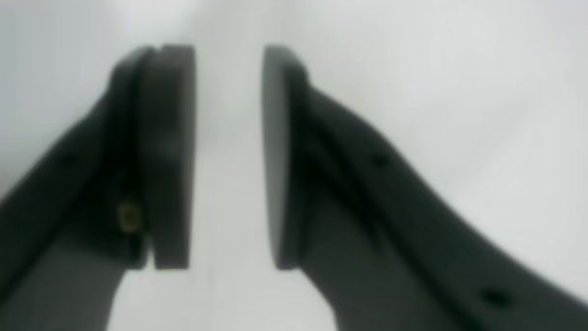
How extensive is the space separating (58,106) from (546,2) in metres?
0.224

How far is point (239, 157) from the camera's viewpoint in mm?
202

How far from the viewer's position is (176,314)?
18.9cm

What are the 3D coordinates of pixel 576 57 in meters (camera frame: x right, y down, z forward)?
(0.130, -0.051, 0.259)

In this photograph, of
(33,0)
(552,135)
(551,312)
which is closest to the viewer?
(551,312)

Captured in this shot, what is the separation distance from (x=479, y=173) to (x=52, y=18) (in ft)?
0.604

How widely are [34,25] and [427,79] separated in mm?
162

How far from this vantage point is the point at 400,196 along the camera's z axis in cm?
7.9

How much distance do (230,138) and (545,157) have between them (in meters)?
0.141

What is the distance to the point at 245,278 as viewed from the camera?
0.198 metres

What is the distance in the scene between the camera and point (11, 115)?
175 millimetres

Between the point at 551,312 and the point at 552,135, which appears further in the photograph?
the point at 552,135

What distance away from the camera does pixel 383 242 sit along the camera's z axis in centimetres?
7.2

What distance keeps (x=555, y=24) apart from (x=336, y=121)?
0.208 m

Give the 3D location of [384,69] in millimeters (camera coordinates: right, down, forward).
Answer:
(37, -41, 226)

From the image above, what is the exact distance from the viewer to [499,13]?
24.8cm

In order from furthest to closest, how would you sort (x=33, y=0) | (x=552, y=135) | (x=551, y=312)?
(x=552, y=135) → (x=33, y=0) → (x=551, y=312)

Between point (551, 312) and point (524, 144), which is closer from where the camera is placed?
point (551, 312)

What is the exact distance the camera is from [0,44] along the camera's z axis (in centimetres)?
17.6

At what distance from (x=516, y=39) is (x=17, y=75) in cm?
21.4

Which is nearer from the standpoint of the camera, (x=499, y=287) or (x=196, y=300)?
(x=499, y=287)

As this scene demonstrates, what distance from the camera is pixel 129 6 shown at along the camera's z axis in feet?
0.637

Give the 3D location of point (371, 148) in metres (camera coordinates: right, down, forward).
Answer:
(0.012, -0.003, 0.088)
